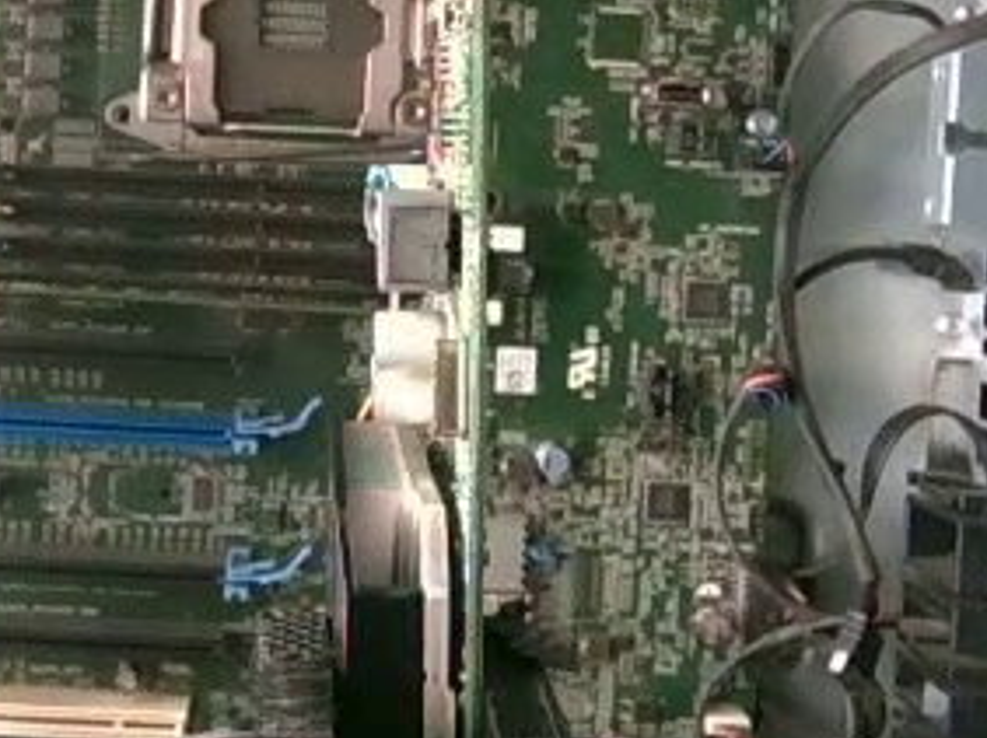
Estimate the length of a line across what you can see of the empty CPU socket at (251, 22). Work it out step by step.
Physical size ~ 7.2 cm
Opposite edges: (145, 22), (404, 22)
Size in the image = 404 - 145 = 259 px
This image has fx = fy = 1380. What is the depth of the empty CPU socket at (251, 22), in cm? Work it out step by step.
Depth = focal length * physical size / size in the image = 1380 * 7.2 / 259 = 38.4 cm
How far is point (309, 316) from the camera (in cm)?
39.1
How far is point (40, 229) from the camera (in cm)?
38.7
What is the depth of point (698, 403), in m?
0.395
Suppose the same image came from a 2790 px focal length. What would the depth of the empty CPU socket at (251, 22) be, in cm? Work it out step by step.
Depth = focal length * physical size / size in the image = 2790 * 7.2 / 259 = 77.6 cm
